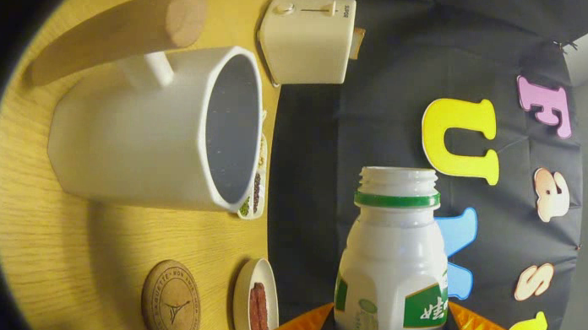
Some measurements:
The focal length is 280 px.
Prompt: Tell which is farther away: pixel (479, 13) or pixel (429, 295).
Response: Pixel (479, 13)

Prompt: depth of pixel (521, 262)
[inches]
Response: 27.8 inches

Prompt: how far is pixel (479, 13) from pixel (417, 109) in real life
[inches]
Response: 26.7 inches

Prompt: Find the distance between pixel (417, 109) and the camera. [inches]
Response: 34.4 inches

Prompt: Give me the depth of pixel (309, 19). [inches]
Response: 20.3 inches

Prompt: Distance of pixel (455, 279) relative to pixel (429, 295)? [inches]
Response: 34.7 inches

Prompt: Let me know the depth of pixel (557, 207). [inches]
Response: 28.9 inches

